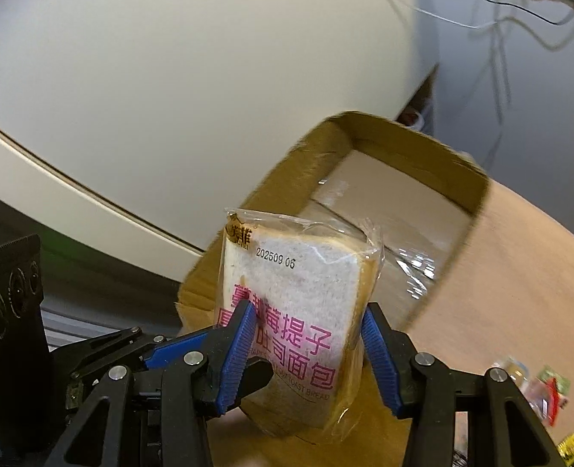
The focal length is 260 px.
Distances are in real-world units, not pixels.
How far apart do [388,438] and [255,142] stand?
0.323 metres

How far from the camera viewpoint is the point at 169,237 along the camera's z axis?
0.837 ft

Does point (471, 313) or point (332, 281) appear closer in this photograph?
point (332, 281)

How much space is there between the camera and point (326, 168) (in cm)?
28.5

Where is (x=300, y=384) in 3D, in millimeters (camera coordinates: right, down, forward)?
(6, 78, 121)

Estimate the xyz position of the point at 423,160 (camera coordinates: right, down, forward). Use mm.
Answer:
(129, -71, 221)

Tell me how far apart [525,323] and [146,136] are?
0.364 m

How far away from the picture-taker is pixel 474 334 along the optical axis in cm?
16.9

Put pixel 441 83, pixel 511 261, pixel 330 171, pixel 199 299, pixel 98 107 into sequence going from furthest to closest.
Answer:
1. pixel 441 83
2. pixel 330 171
3. pixel 199 299
4. pixel 511 261
5. pixel 98 107

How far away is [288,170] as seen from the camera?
0.260 metres

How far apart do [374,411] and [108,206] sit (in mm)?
288

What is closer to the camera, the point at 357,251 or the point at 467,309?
the point at 357,251

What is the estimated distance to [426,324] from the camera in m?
0.193

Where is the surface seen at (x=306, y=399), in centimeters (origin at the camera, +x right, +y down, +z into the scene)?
(0.9, 8.8, 12.1)

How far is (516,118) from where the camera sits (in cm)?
39.7

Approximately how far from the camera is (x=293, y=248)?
12.6 cm

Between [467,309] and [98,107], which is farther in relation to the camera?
[467,309]

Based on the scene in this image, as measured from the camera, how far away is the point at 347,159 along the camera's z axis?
0.286m

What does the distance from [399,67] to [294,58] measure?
0.258m

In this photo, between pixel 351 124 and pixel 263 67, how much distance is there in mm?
112

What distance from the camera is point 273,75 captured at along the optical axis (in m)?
0.243

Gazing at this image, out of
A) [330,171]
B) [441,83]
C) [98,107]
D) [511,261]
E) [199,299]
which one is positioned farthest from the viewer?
[441,83]

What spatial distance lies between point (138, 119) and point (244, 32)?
12.3 cm
